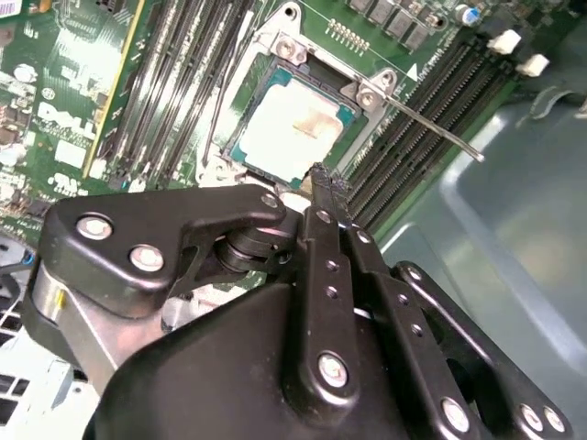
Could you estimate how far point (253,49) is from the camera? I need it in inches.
The depth is 6.5 in.
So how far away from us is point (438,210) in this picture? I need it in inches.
Point (438,210) sits about 8.1 in away.
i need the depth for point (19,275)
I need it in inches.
I'd estimate 10.0 in.
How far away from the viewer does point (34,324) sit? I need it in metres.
Looks like 0.077 m.
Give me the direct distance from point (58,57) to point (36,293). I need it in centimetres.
13.7 cm or so.
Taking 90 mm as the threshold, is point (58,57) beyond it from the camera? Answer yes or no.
yes
